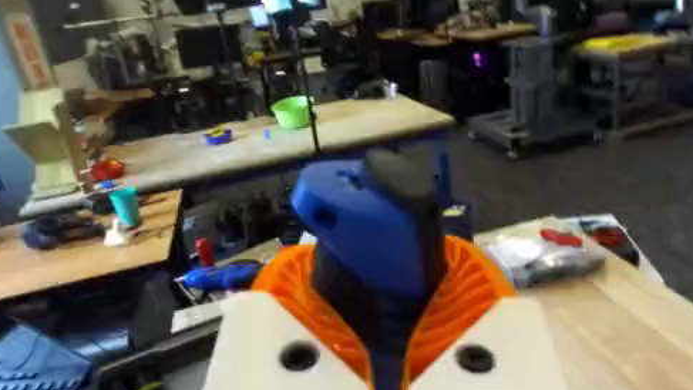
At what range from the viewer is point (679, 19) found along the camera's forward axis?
15.232ft

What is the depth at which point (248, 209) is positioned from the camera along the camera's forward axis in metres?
2.38

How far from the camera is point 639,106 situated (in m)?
4.41

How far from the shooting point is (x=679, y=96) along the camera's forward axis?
4449 mm

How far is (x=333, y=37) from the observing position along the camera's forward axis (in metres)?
4.56

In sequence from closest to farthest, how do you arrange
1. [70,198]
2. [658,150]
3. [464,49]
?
1. [70,198]
2. [658,150]
3. [464,49]

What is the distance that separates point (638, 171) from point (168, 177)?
2962mm

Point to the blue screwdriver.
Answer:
[222,276]

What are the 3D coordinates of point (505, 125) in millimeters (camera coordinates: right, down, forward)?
(1333, -577, 4313)

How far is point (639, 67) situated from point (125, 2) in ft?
14.12

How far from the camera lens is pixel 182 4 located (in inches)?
158.77

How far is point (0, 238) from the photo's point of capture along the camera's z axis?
1.82 metres

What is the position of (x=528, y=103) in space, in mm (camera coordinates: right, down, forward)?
(1486, -749, 4205)

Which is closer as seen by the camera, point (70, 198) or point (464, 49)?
point (70, 198)

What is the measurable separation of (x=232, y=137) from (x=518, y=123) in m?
2.66

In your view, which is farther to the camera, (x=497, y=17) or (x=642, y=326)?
(x=497, y=17)

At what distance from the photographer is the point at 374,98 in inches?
114.15

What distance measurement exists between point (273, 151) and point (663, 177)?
2.59m
